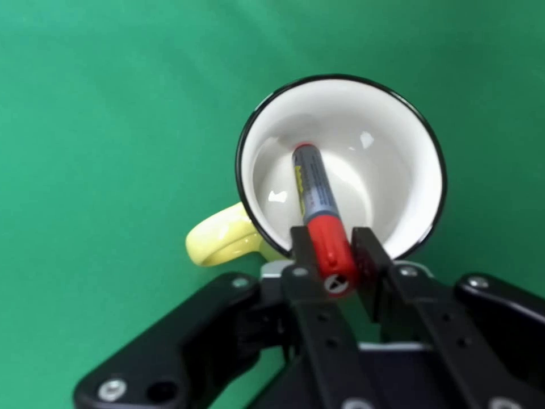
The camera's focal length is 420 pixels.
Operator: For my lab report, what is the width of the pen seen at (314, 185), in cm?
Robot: Looks like 1.4 cm.
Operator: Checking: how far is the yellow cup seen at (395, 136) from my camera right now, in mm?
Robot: Depth: 188 mm.
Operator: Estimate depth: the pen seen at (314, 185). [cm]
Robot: That's 18.2 cm.
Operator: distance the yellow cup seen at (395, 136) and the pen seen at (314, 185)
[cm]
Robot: The distance is about 4.4 cm.
